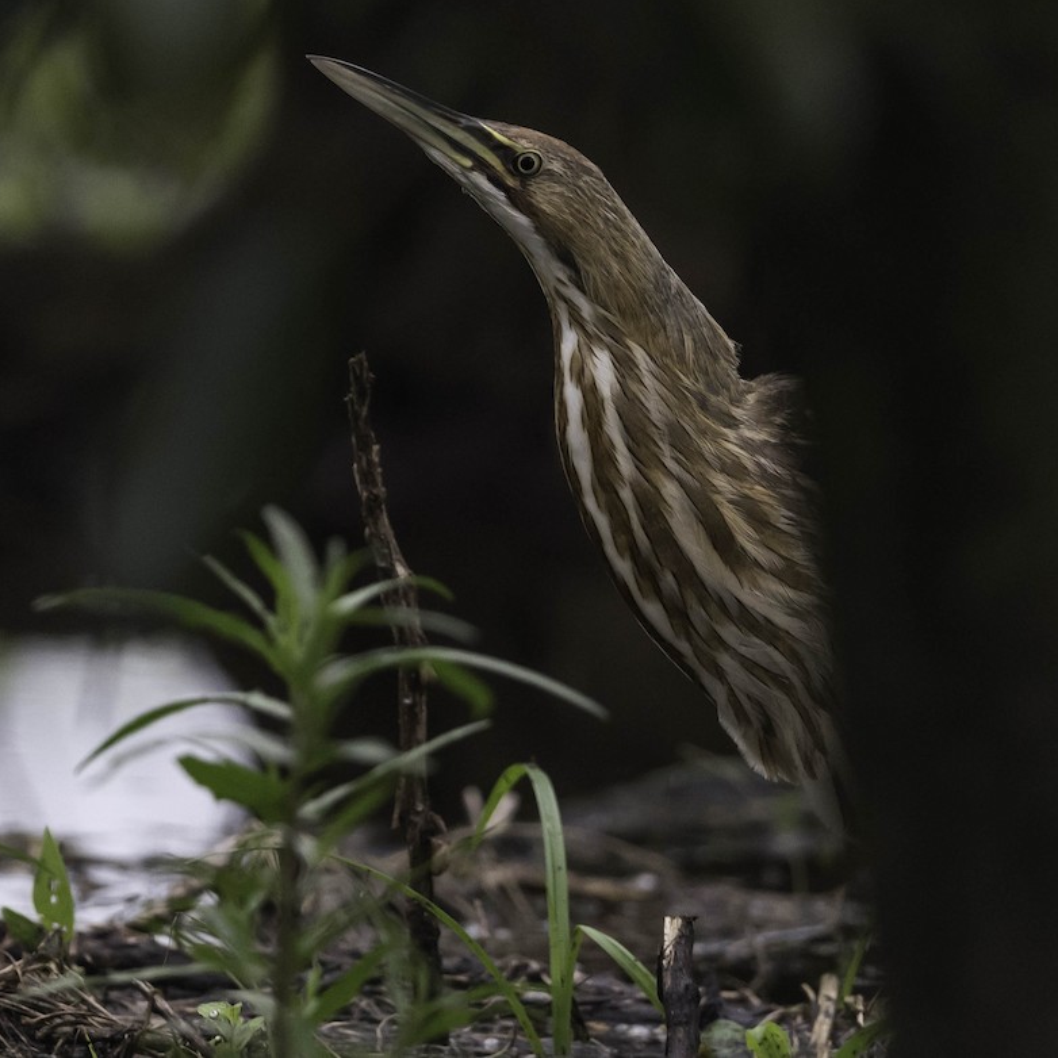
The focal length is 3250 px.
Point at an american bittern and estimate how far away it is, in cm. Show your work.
Position in the image: (660, 440)
Edge pixels: (342, 62), (836, 830)
Size in pixels = √((836 − 342)² + (830 − 62)²) = 913 px
Actual size ≈ 38.6 cm
Depth = focal length × actual size ÷ size in pixels = 3250 × 38.6 ÷ 913 = 137.4 cm
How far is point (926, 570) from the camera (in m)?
0.86
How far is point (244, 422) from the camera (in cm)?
94.0
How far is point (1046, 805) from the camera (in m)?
0.86
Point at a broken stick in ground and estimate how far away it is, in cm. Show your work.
Position in the image: (407, 678)
Edge pixels: (359, 352), (437, 985)
Size in pixels = √((437 − 359)² + (985 − 352)²) = 638 px
Actual size ≈ 22.9 cm
Depth = focal length × actual size ÷ size in pixels = 3250 × 22.9 ÷ 638 = 116.7 cm
